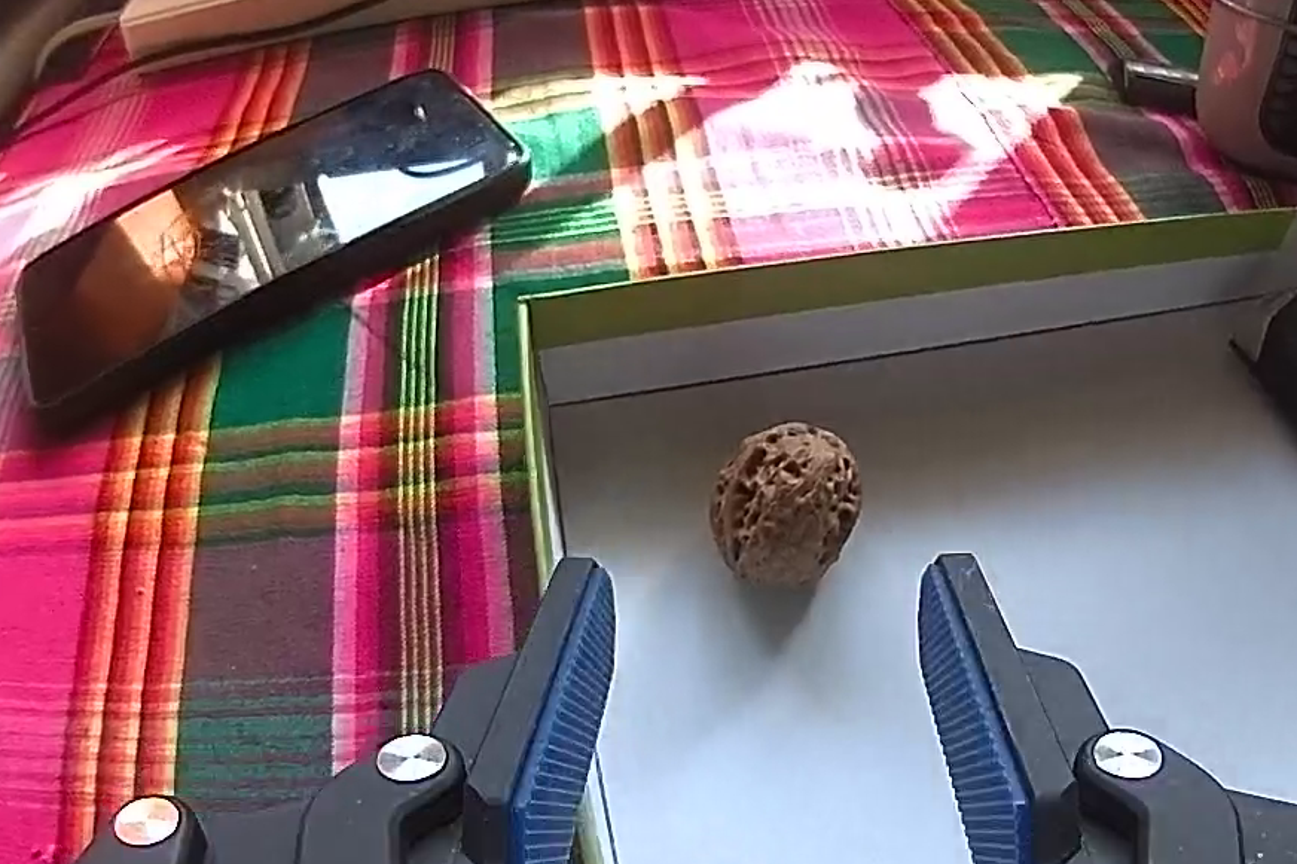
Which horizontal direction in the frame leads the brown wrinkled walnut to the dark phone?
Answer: left
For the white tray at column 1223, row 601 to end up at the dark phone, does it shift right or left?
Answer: left
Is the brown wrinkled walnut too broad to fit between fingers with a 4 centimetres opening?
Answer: no
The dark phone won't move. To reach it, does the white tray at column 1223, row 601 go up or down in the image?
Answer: up
